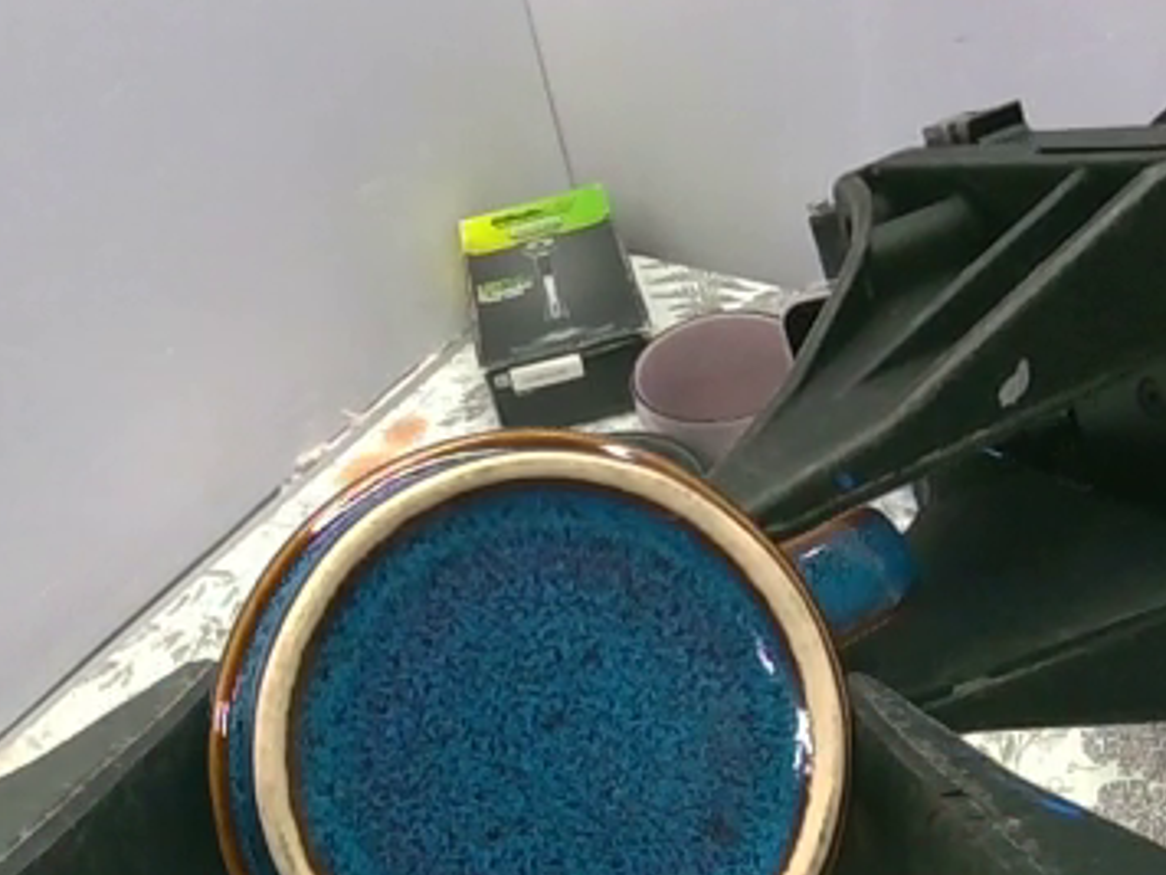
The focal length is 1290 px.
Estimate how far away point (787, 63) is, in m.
0.745
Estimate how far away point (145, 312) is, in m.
0.692
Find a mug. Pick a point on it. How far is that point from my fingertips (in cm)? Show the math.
Where the fingertips would meet: pixel (532, 698), depth ≈ 14.9 cm
Mug: pixel (528, 696), depth ≈ 11.1 cm
Ahead = object depth - fingertip depth = 11.1 - 14.9 = -3.8 cm
Right of the fingertips ≈ 0.0 cm
Down from the fingertips ≈ -0.5 cm
Straight-line distance = √(ahead² + right² + down²) = √((-3.8)² + 0.0² + (-0.5)²) = 3.8 cm
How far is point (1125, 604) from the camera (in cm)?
18.0
